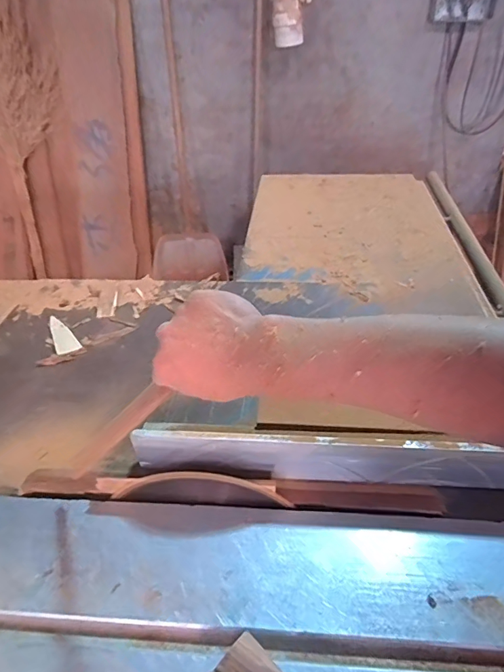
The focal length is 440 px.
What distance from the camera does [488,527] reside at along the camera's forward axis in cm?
52.2

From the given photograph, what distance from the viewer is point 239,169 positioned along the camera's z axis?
87.99 inches

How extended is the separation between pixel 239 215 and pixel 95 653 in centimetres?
217.9

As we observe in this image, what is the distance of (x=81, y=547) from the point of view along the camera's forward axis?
531 millimetres

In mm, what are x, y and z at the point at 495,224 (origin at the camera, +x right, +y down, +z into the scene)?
(1168, -533, 2090)

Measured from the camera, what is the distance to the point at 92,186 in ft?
6.815

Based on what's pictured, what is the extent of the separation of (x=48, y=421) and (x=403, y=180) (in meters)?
1.182

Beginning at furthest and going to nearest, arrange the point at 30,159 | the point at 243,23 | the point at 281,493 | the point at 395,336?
the point at 30,159 → the point at 243,23 → the point at 281,493 → the point at 395,336

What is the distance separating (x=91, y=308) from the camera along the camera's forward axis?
36.34 inches

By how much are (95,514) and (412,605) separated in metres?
0.395

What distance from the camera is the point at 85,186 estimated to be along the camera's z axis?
2.076 m

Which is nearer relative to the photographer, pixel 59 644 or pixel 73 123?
pixel 59 644

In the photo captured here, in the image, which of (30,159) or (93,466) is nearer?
(93,466)

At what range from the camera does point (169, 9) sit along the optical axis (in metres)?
1.880

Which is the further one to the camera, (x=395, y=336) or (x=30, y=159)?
(x=30, y=159)

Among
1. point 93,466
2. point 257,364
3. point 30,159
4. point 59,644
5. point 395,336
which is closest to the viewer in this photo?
point 395,336

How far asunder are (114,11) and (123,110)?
13.68 inches

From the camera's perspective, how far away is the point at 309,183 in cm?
140.8

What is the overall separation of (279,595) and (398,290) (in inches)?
26.16

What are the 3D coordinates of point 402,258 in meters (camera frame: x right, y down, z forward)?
(0.358, -0.182, 1.039)

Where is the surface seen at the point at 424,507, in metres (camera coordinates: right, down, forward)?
(0.224, 0.223, 0.554)

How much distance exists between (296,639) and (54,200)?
6.958 ft

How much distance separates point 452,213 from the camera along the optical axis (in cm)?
126.6
